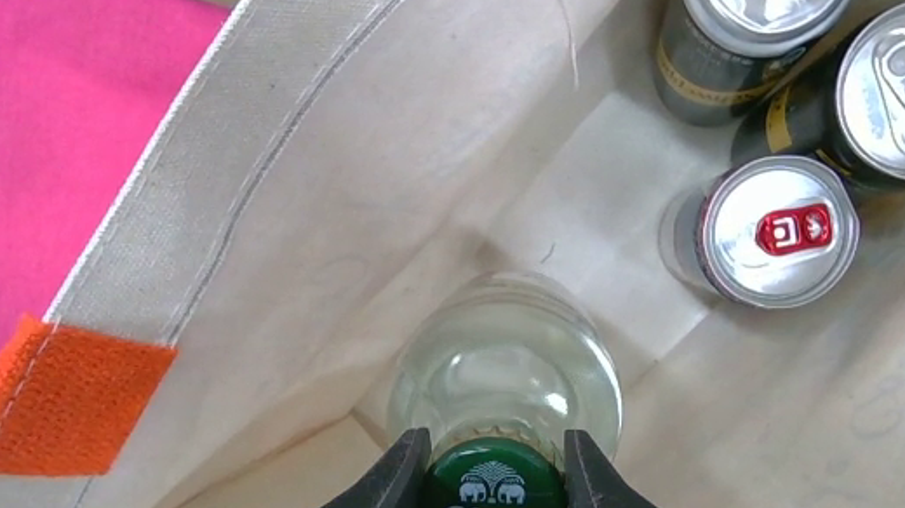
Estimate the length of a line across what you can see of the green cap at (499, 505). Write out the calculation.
Actual size ≈ 2.1 cm
Edges: (422, 505), (566, 505)
Size in pixels = 566 − 422 = 144 px
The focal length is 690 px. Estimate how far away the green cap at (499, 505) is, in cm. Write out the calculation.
Distance from the camera = focal length × actual size ÷ size in pixels = 690 × 2.1 ÷ 144 = 10.1 cm
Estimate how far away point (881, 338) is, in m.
0.21
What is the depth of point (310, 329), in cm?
21.1
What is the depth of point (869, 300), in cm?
24.1
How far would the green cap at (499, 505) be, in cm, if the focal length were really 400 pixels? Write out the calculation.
Distance from the camera = focal length × actual size ÷ size in pixels = 400 × 2.1 ÷ 144 = 5.8 cm
